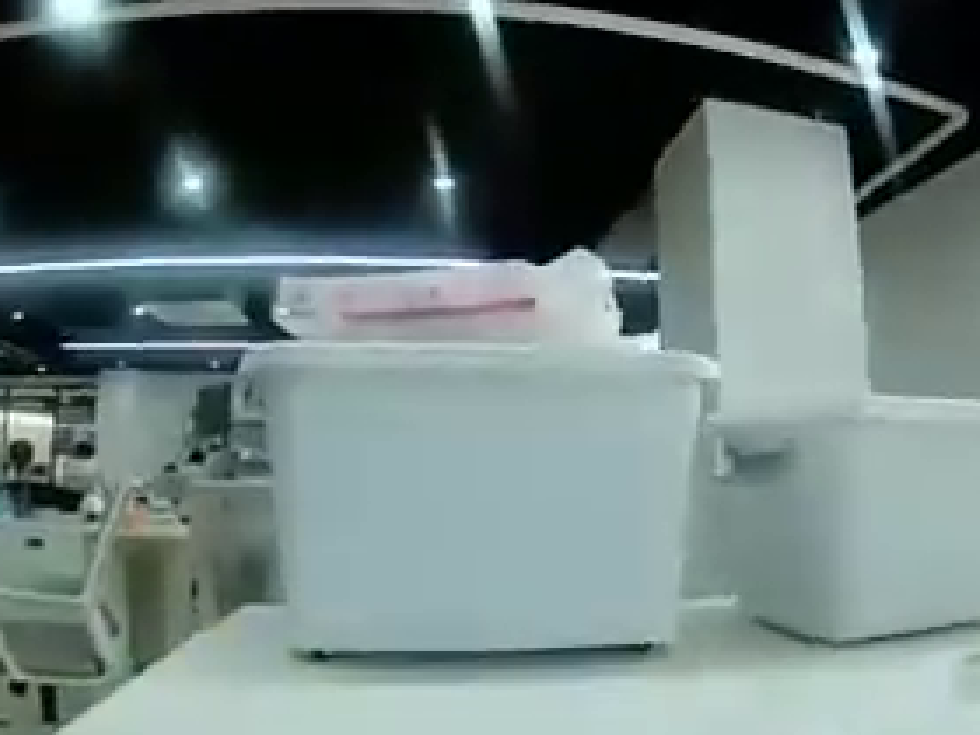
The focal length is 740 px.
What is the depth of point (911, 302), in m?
3.825
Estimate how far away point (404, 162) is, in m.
4.022
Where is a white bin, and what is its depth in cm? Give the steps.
Position in the image: (477, 495)
Endpoints: (278, 498), (687, 498)
Span in pixels = 687 - 278 = 409 px
Physical span ~ 37.0 cm
Distance = focal length * physical span / span in pixels = 740 * 37.0 / 409 = 66.9 cm
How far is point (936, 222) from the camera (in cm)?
360.0
